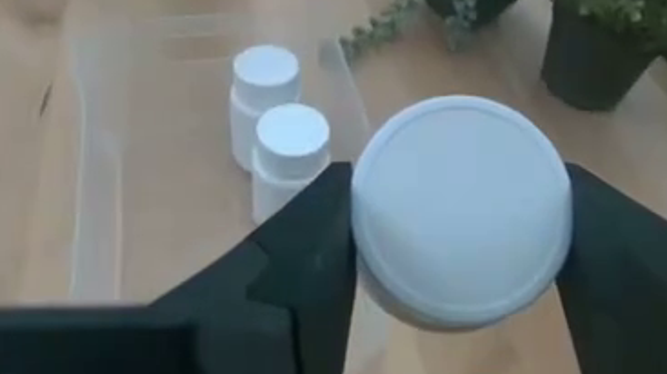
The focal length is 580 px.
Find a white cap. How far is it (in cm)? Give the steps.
Location: (458, 175)
Edge pixels: (461, 97), (461, 327)
Apparent size = 327 − 97 = 230 px
Physical size ≈ 3.4 cm
Depth = focal length × physical size ÷ apparent size = 580 × 3.4 ÷ 230 = 8.6 cm
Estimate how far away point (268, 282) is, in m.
0.062
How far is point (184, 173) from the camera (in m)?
0.346
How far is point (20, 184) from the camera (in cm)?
32.5
